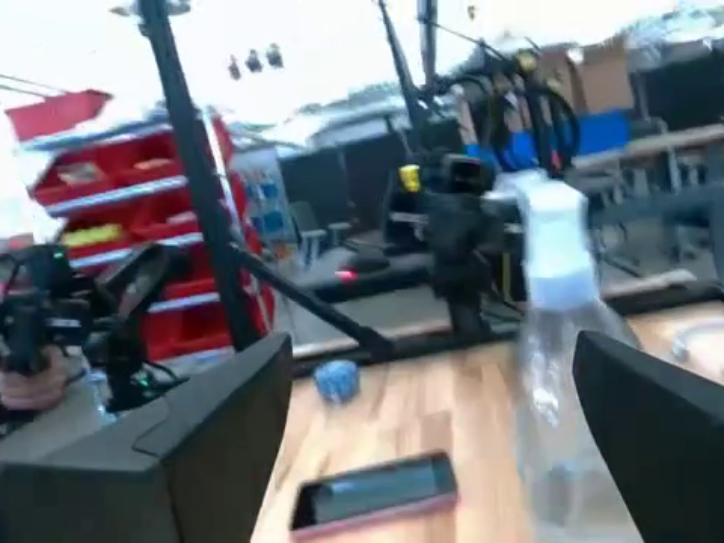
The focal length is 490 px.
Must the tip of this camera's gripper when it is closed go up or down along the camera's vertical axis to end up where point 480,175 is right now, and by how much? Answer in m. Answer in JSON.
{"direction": "up", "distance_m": 0.137}

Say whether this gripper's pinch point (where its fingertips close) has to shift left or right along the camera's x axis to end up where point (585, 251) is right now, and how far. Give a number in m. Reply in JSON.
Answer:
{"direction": "right", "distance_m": 0.088}

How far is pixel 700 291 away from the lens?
28.18 inches

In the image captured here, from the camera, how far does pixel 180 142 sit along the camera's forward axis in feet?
2.487

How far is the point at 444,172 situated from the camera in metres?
0.613

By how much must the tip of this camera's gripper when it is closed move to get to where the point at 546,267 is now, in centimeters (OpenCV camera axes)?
(6.9, -2.1, 11.5)

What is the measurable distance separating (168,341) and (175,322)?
0.141 metres

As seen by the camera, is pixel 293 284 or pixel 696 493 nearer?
pixel 696 493

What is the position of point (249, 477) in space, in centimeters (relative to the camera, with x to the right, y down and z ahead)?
(-1.8, 3.4, 8.2)

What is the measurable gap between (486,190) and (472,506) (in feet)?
1.195

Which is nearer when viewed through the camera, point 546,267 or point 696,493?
point 696,493

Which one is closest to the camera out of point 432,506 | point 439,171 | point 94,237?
point 432,506

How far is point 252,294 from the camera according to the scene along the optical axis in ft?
2.673

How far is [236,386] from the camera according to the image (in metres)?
0.077

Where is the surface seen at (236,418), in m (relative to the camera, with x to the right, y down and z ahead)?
(-0.019, 0.023, 0.076)

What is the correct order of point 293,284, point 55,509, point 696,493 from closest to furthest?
point 55,509, point 696,493, point 293,284

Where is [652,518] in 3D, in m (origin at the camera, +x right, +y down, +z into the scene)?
(0.048, 0.041, 0.078)

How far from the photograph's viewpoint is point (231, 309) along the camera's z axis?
80.6 cm

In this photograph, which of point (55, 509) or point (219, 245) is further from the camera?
point (219, 245)

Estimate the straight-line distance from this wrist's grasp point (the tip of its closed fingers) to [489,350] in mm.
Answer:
652

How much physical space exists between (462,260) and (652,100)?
391.0 centimetres

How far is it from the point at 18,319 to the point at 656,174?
3.545 metres

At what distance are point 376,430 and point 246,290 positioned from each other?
345 mm

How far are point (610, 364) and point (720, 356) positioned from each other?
57.1cm

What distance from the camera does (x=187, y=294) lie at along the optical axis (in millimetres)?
3181

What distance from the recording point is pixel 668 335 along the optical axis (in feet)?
2.036

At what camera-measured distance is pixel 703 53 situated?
3609mm
